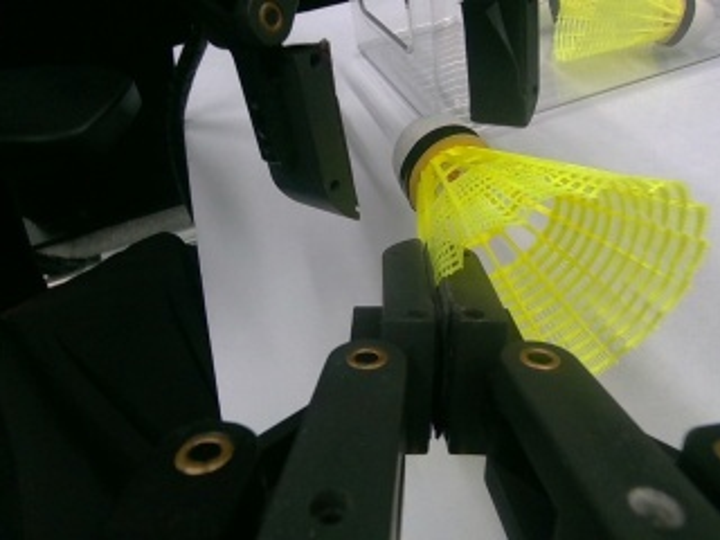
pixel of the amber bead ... Can't see any amber bead
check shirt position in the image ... Can't see any check shirt
farther of the point at (316, 37) and the point at (482, 370) ... The point at (316, 37)
yellow shuttlecock pixel ... (563, 255)
